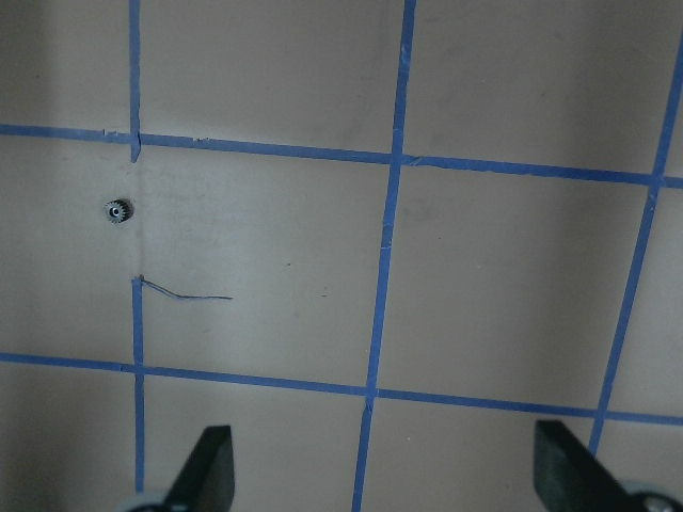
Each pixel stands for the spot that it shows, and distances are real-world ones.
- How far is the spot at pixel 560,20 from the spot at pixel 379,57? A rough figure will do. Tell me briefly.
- Around 157 millimetres.
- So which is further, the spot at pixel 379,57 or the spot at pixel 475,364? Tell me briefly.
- The spot at pixel 475,364 is more distant.
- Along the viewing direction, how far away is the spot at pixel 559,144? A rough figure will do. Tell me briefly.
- 449 millimetres or so.
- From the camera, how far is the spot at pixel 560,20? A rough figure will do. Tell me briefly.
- The depth is 424 millimetres.
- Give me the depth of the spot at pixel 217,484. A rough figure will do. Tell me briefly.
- The camera is 128 millimetres from the spot at pixel 217,484.
